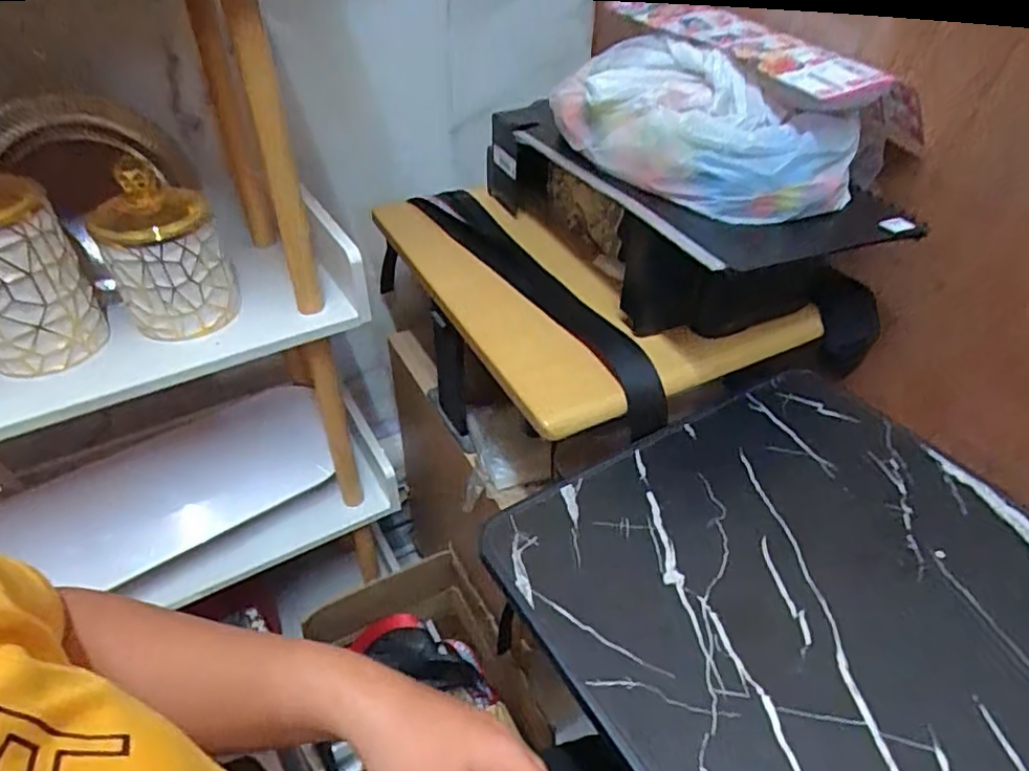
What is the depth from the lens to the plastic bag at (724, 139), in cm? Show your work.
Opposite edges: (569, 76), (850, 200)
Real size across the view: about 29.6 cm
Size in pixels = sqrt((850 - 569)^2 + (200 - 76)^2) = 307 px
Focal length: about 630 px
Depth = focal length * real size / size in pixels = 630 * 29.6 / 307 = 60.7 cm
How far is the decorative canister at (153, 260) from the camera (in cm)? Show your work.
Opposite edges: (119, 158), (208, 335)
Real size across the view: about 19.3 cm
Size in pixels = sqrt((208 - 119)^2 + (335 - 158)^2) = 198 px
Depth = focal length * real size / size in pixels = 630 * 19.3 / 198 = 61.4 cm
